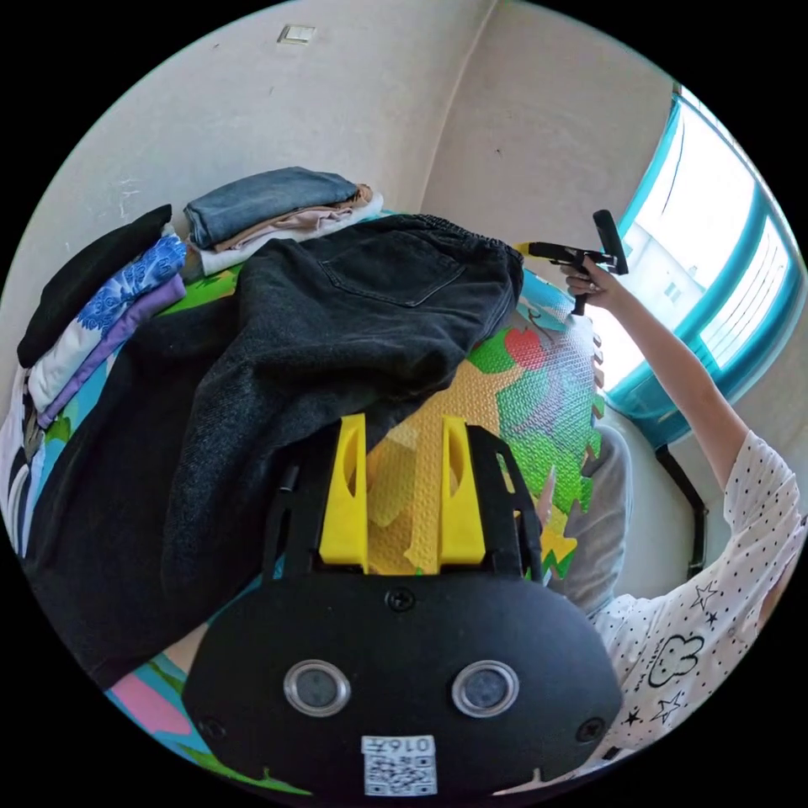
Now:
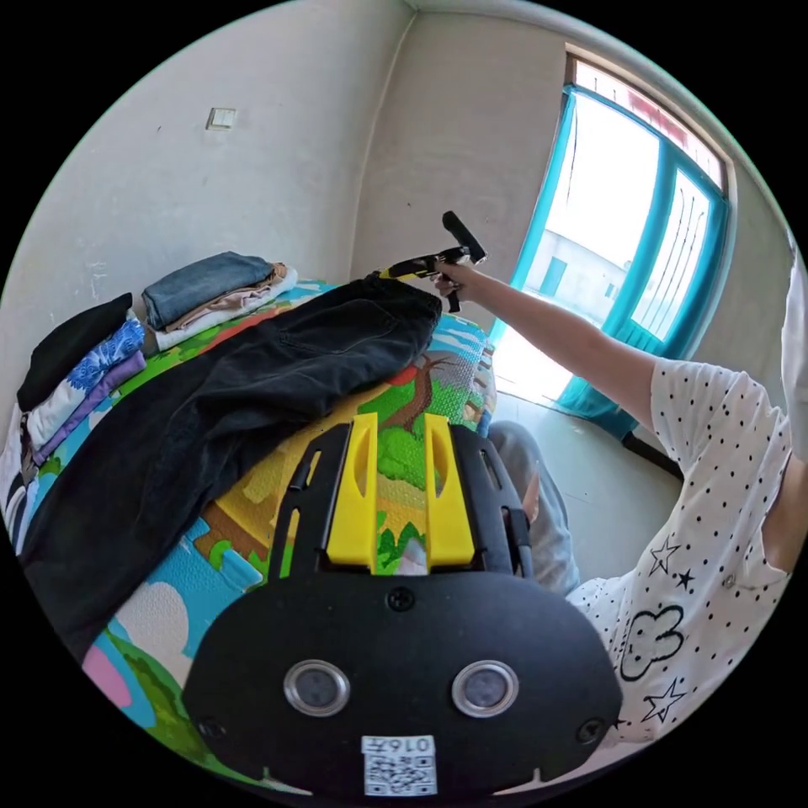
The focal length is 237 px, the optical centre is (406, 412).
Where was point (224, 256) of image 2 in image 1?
[291, 170]
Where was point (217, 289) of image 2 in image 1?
[287, 203]
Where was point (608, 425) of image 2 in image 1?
[647, 431]
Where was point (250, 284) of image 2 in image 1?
[329, 202]
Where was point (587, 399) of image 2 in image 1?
[637, 398]
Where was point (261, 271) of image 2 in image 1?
[343, 190]
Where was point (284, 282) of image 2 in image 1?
[368, 206]
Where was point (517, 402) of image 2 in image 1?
hidden
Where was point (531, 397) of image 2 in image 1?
hidden
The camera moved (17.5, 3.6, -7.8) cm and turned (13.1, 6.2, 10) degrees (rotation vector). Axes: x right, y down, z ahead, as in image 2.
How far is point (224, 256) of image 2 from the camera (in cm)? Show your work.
In image 1: (291, 170)
Lens distortion: too large to triangulate
Depth by eye ≈ 64.4 cm
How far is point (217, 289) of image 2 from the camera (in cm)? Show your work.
In image 1: (287, 203)
Lens distortion: too large to triangulate
Depth by eye ≈ 52.6 cm
